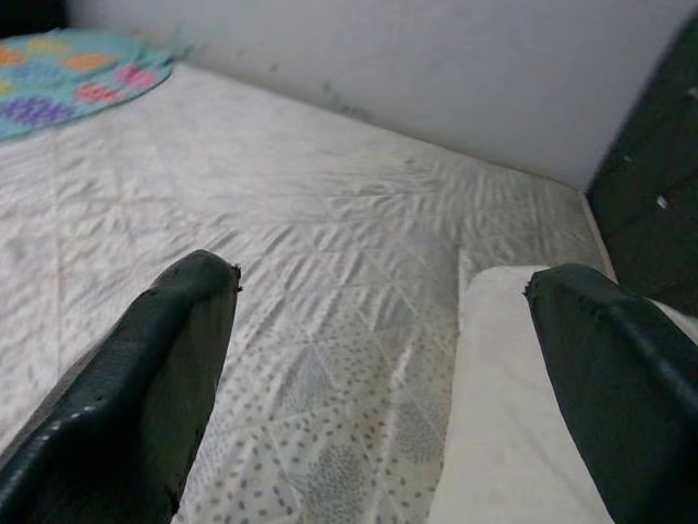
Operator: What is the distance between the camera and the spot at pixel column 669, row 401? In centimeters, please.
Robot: 6.2 cm
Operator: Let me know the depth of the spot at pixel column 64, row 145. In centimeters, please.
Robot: 86.6 cm
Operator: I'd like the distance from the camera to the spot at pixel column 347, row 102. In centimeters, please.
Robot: 134.6 cm
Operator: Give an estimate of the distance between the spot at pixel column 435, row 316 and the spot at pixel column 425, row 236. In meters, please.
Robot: 0.224 m
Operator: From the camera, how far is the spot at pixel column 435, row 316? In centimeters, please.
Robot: 68.8 cm
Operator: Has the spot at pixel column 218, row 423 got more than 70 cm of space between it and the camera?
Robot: No
